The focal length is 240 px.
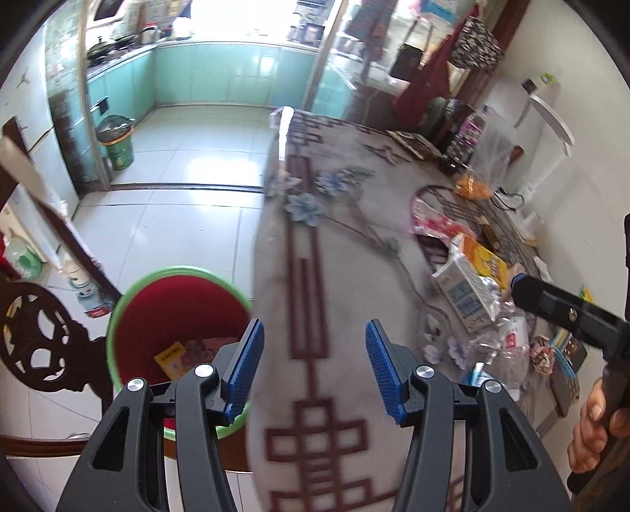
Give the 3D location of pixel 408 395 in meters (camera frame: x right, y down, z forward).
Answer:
(0.032, 0.044, 0.069)

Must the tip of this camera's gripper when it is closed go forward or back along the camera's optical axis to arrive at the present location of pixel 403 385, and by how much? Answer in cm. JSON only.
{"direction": "back", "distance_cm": 5.8}

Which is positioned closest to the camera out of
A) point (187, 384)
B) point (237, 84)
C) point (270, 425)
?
point (187, 384)

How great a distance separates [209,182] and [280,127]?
1061 millimetres

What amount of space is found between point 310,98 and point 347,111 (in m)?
0.206

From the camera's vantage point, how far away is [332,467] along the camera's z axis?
0.178 meters

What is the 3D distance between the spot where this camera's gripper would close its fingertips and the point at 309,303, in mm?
142

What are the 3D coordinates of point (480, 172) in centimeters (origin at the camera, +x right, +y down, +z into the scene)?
(44.4, -25.1, 50.8)

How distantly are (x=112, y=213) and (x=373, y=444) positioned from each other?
1.593m

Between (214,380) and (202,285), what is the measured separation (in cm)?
29.7

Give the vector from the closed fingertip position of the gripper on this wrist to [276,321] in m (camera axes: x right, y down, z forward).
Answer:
(-0.042, 0.025, 0.120)

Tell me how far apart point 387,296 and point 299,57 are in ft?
7.803

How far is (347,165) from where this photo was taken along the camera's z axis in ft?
1.486

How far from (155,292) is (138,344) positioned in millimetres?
106

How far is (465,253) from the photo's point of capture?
0.348m

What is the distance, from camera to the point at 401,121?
98.6cm

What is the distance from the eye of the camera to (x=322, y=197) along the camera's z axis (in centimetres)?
37.6

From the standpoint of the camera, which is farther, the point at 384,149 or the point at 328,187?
the point at 384,149

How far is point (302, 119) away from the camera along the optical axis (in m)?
0.525

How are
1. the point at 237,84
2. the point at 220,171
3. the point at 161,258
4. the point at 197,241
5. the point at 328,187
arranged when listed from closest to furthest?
the point at 328,187 < the point at 161,258 < the point at 197,241 < the point at 220,171 < the point at 237,84

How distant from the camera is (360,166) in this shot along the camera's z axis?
0.464 m

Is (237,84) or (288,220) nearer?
(288,220)

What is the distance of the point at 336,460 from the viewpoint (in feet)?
0.601

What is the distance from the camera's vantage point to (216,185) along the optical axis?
4.403ft

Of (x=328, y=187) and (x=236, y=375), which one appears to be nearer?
(x=236, y=375)

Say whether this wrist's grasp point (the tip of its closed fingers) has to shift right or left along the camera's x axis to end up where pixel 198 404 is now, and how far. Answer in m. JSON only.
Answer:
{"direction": "left", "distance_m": 0.035}

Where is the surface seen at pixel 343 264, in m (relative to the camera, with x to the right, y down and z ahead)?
(0.036, -0.001, 0.315)
